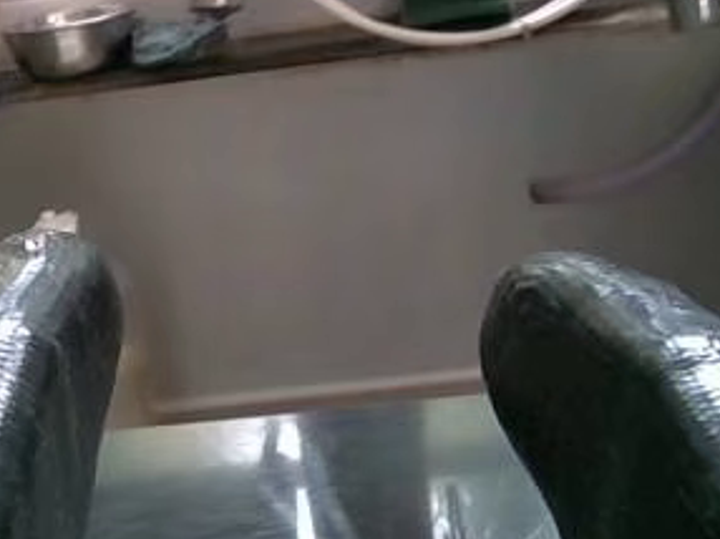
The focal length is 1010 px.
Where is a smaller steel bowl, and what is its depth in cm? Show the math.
Position in the image: (61, 46)
Endpoints: (14, 53), (128, 35)
Size in pixels = √((128 − 14)² + (53 − 35)²) = 115 px
True size ≈ 7.0 cm
Depth = focal length × true size / size in pixels = 1010 × 7.0 / 115 = 61.5 cm
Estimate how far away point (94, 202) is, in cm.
62.7
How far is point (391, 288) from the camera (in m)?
0.636
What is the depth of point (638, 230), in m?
0.613
